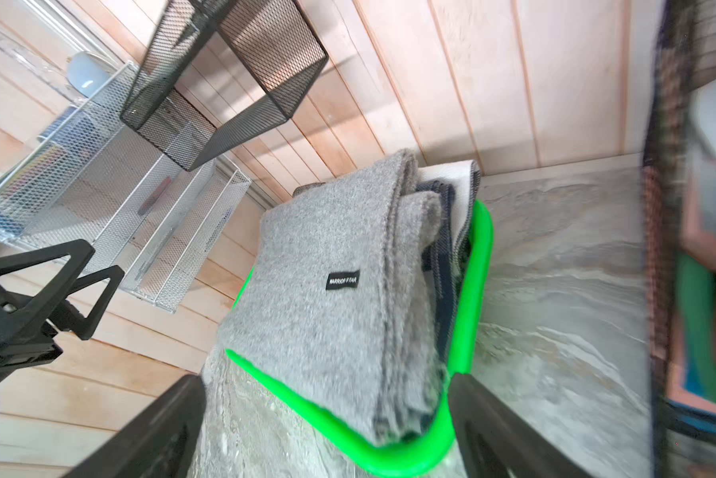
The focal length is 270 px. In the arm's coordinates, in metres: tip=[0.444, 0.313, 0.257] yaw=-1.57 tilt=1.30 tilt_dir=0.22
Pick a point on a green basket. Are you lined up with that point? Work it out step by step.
Green basket: at (409, 459)
Going straight down, the gripper lands at: (506, 463)
Offset right in the image ≈ -0.048 m
Offset up in the image ≈ -0.002 m
Image right, in the arm's axes = (cos(yaw), sin(yaw)) = (cos(-1.57), sin(-1.57)) = (0.001, -1.000)
Image up, in the arm's axes = (-sin(yaw), cos(yaw)) = (1.000, 0.001)
Move = offset right × image right + offset up × image up = -0.048 × (0.001, -1.000) + (-0.002) × (1.000, 0.001) = (-0.002, 0.048) m
New position = tip + move = (0.444, 0.313) + (-0.002, 0.048) = (0.442, 0.361) m
Length of the move = √((-0.002)² + 0.048²) = 0.048 m
Lined up (within 0.02 m)? 0.048 ≥ 0.02, so no
